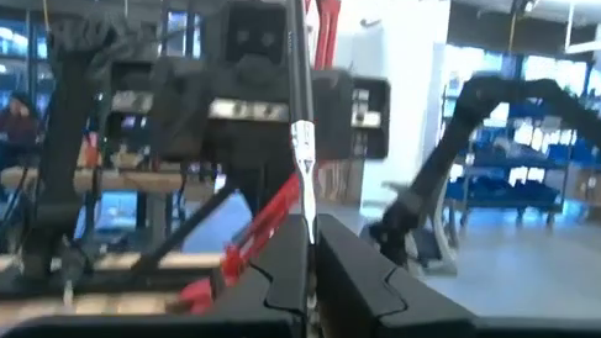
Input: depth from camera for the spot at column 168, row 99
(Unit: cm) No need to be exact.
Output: 23 cm.
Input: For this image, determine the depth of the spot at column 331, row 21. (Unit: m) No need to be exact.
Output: The depth is 0.61 m.
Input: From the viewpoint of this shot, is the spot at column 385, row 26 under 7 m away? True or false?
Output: True.
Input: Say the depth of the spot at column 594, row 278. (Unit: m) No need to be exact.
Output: It's 3.38 m away.
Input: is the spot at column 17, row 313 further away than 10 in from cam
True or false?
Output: True.
